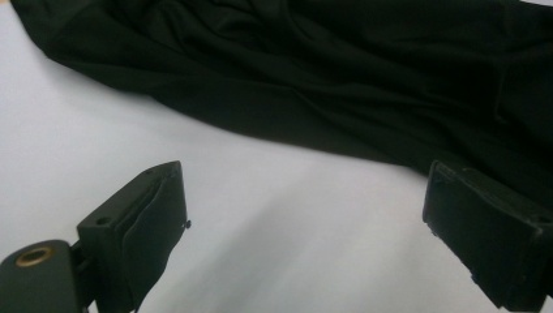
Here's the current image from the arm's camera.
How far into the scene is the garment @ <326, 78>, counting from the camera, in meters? The camera is 0.199 m from the garment @ <326, 78>.
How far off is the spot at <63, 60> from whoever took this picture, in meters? I'd say 0.185 m.
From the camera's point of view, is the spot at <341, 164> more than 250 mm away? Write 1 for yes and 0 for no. 0
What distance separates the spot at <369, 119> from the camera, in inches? Its depth is about 7.2 in.
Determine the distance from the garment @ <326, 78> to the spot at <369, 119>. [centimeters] I get 4.3 cm.
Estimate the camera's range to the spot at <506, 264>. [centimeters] I'd estimate 6.5 cm.
